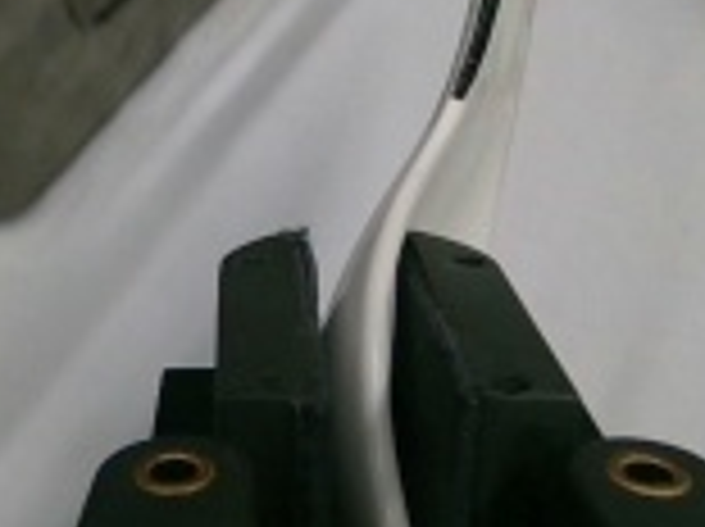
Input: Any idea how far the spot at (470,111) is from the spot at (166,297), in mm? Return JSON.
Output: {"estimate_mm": 105}
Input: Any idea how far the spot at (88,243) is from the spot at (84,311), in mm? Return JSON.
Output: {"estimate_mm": 18}
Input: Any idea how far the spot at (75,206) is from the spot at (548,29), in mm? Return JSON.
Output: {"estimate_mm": 134}
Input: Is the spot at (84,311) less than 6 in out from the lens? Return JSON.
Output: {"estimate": false}
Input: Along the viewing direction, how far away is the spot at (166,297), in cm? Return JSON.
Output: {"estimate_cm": 21.0}
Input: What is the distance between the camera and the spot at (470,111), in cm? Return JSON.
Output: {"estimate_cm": 12.3}
